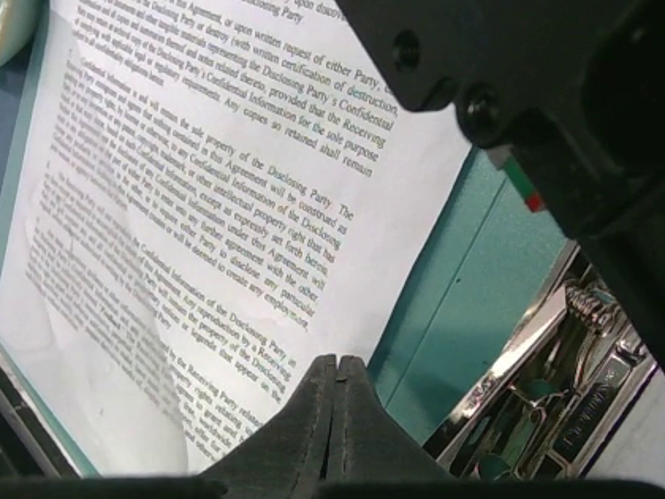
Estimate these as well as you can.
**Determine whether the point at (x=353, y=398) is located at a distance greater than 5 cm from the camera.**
Yes

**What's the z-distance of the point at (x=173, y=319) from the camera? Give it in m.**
Approximately 0.218 m

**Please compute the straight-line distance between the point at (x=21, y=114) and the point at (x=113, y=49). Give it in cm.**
Approximately 8.1 cm

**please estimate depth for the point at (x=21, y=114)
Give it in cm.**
Approximately 29.7 cm

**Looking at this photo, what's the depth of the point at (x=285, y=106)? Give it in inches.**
Approximately 7.3 in

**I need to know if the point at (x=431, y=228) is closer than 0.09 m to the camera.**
No

